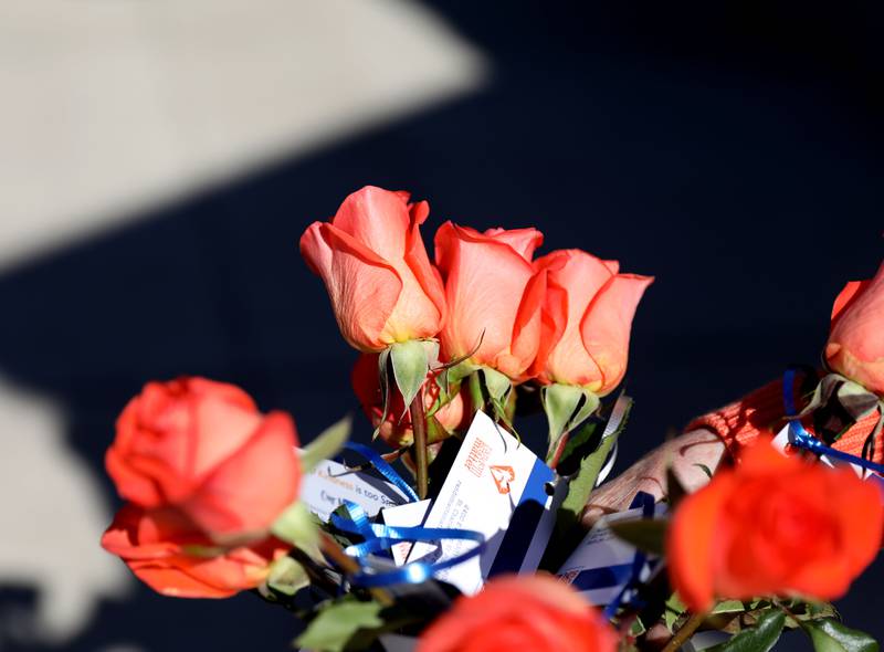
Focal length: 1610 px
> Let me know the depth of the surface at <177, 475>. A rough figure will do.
49 centimetres
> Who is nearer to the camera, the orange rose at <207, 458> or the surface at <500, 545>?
the orange rose at <207, 458>
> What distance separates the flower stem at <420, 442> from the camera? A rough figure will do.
64 centimetres
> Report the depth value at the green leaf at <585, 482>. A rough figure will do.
64 centimetres
